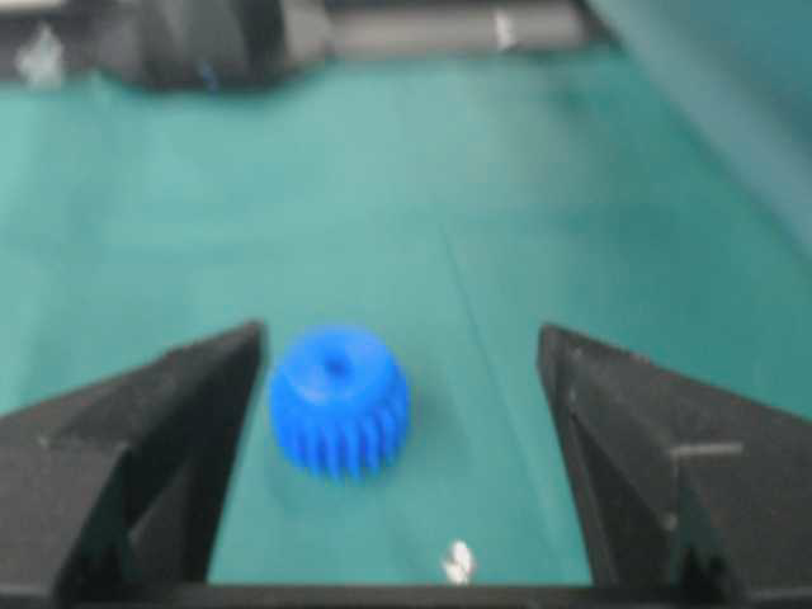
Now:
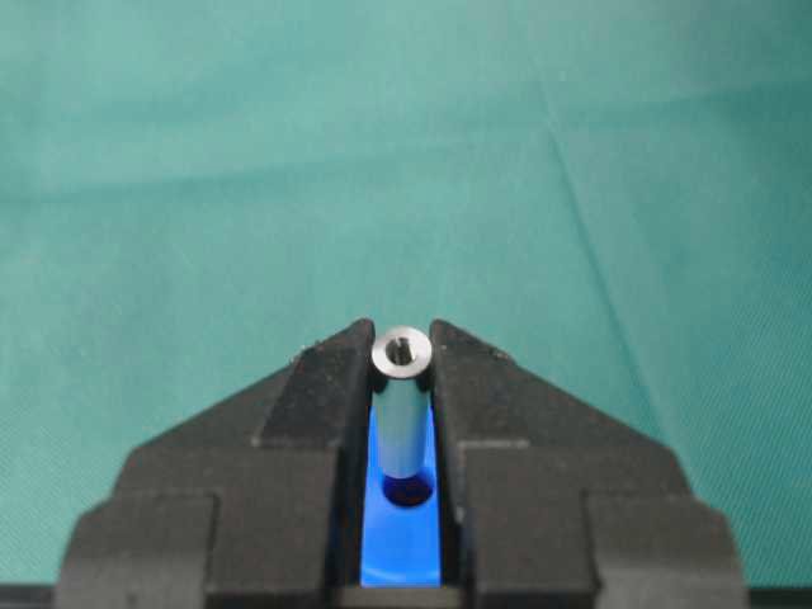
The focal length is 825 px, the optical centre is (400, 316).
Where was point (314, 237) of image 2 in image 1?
[290, 277]
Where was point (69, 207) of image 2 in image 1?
[131, 257]
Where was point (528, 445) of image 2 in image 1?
on the gripper
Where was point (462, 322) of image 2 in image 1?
[381, 322]
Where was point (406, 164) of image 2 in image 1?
[351, 241]
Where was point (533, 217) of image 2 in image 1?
[429, 271]
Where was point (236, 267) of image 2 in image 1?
[239, 291]
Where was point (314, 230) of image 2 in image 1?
[290, 273]
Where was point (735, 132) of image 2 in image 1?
[558, 231]
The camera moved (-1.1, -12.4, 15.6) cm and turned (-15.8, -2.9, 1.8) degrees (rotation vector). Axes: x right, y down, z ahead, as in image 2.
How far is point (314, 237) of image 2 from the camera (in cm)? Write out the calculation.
In image 1: (290, 277)
Lens distortion: small
With the camera's turn undone = (290, 277) rotated by (15.8, 2.9, -1.8) degrees = (323, 44)
Shift in y = 44 - 237 = -193 px
Pixels from centre = 44 - 316 = -272 px
Depth = (focal length * move down - pixels from centre * move ahead) / shift = (825 * (-12.4) - (-272) * 15.6) / (-193) = (-10230 - (-4243.2)) / (-193) = -5986.8 / (-193) = 31.0 cm
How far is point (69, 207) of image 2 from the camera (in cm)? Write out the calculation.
In image 1: (131, 257)
Lens distortion: small
With the camera's turn undone = (131, 257) rotated by (15.8, 2.9, -1.8) degrees = (157, 29)
Shift in y = 29 - 207 = -178 px
Pixels from centre = 29 - 316 = -287 px
Depth = (focal length * move down - pixels from centre * move ahead) / shift = (825 * (-12.4) - (-287) * 15.6) / (-178) = (-10230 - (-4477.2)) / (-178) = -5752.8 / (-178) = 32.3 cm
